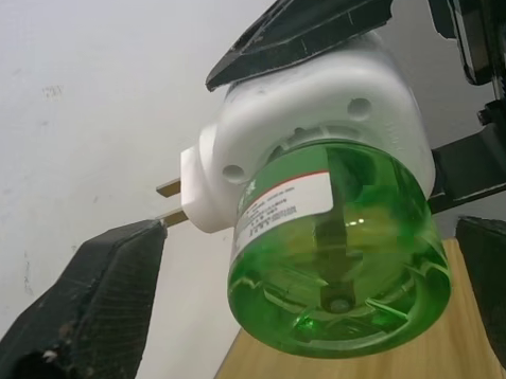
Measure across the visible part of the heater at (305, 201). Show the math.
Physical span ≈ 7.0 cm
Endpoints: (259, 76), (363, 354)
Span in the image = √((363 − 259)² + (354 − 76)²) = 297 px
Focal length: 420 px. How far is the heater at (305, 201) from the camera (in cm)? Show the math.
Depth = focal length × physical span / span in the image = 420 × 7.0 / 297 = 9.9 cm
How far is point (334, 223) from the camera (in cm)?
7.7
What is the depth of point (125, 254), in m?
0.08
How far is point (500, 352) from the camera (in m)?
0.08
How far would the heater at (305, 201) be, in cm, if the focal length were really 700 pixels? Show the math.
Depth = focal length × physical span / span in the image = 700 × 7.0 / 297 = 16.5 cm
